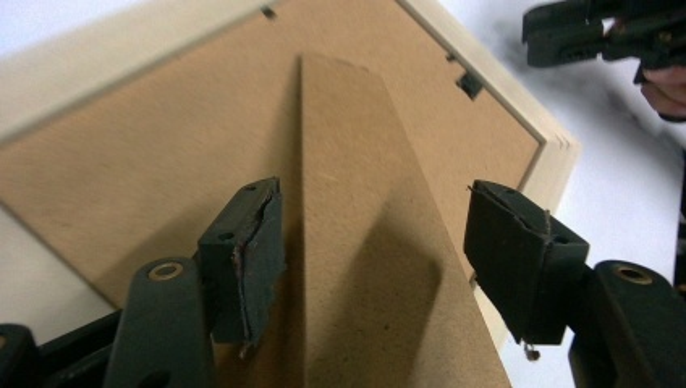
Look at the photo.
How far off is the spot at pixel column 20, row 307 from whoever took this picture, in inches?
approximately 3.9 in
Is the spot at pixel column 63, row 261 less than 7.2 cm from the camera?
no
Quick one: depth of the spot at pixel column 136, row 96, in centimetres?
approximately 13.4 cm
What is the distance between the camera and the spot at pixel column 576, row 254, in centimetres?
approximately 6.9 cm
